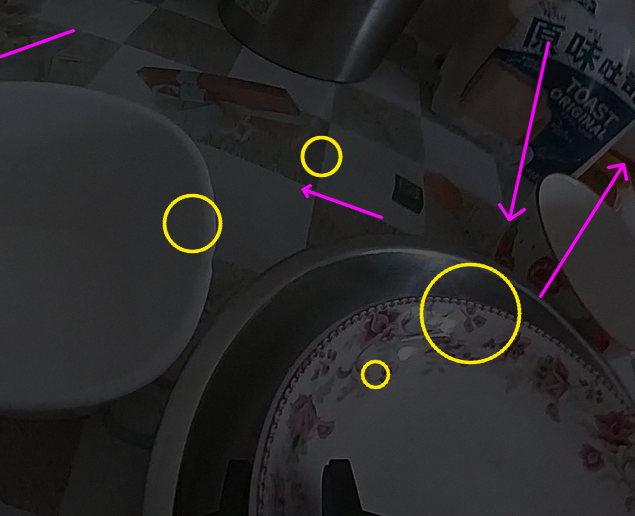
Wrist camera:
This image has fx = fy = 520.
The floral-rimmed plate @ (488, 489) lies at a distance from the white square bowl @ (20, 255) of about 7.7 in.
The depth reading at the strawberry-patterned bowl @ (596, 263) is 10.5 in.
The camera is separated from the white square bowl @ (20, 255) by 6.9 in.
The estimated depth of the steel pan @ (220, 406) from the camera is 4.9 in.
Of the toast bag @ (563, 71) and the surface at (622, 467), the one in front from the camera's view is the surface at (622, 467).
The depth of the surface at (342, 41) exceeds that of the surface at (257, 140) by 1.8 in.
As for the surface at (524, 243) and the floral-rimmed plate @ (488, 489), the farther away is the surface at (524, 243).
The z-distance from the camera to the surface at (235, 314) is 5.6 in.
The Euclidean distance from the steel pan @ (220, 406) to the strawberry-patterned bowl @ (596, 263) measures 9.4 in.
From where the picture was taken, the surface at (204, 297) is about 5.2 in away.
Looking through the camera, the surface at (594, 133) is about 12.8 in away.
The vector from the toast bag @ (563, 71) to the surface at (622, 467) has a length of 9.9 in.
